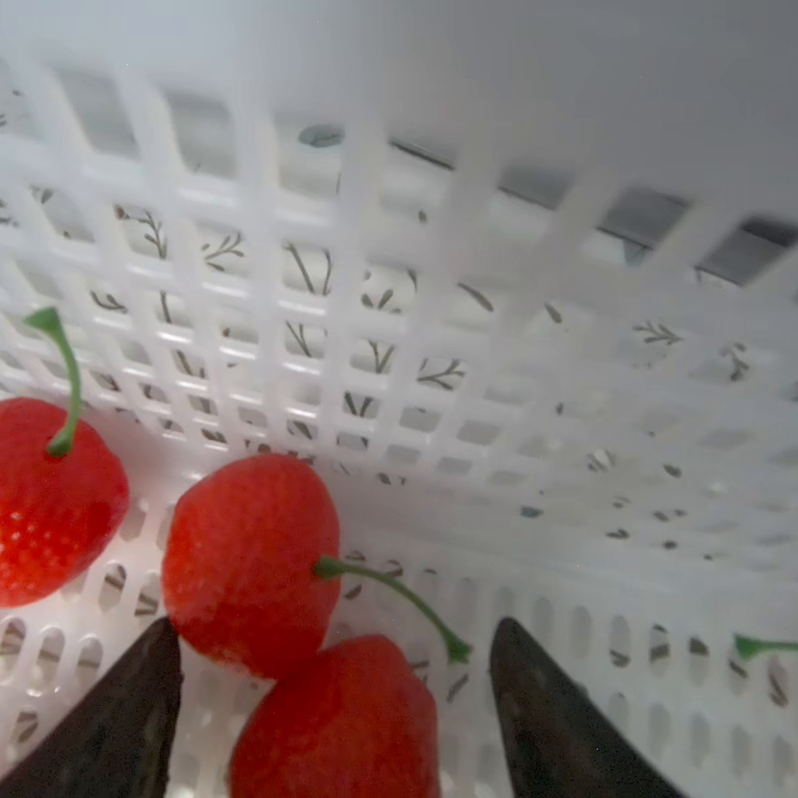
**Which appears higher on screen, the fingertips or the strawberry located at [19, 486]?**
The strawberry located at [19, 486] is higher in the 2D image.

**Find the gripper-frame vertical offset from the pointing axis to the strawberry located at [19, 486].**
Move 34 mm up.

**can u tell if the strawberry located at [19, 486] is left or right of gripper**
I'm going with left.

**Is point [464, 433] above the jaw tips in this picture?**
Yes.

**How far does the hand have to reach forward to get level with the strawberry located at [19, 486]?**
Still 5 mm.

